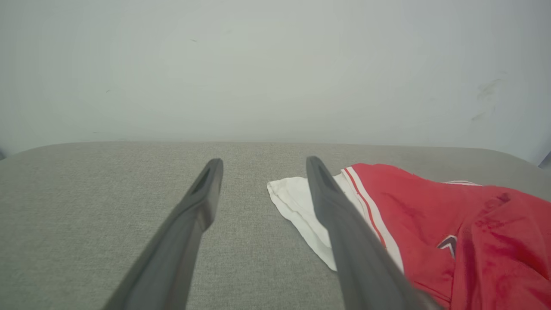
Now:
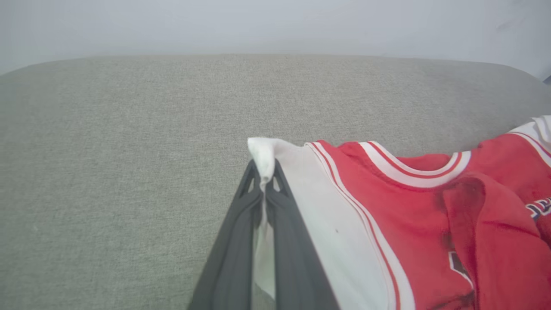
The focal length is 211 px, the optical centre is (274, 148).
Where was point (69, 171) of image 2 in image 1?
[43, 233]
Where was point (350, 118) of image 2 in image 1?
hidden
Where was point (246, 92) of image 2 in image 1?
[227, 172]
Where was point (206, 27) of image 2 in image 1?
[209, 122]
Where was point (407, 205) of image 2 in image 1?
hidden
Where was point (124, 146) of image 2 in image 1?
[100, 214]
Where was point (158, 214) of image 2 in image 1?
[107, 283]
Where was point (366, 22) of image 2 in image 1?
[347, 117]
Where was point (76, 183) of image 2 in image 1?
[44, 245]
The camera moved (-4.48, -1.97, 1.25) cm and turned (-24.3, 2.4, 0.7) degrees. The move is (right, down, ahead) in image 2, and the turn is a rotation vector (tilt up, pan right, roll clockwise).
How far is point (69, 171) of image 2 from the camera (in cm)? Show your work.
In image 1: (43, 233)
Lens distortion: too large to triangulate
Estimated depth ≈ 19.5 cm
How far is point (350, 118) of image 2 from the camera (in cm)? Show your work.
In image 1: hidden, so can't triangulate
Estimated depth ≈ 26.9 cm
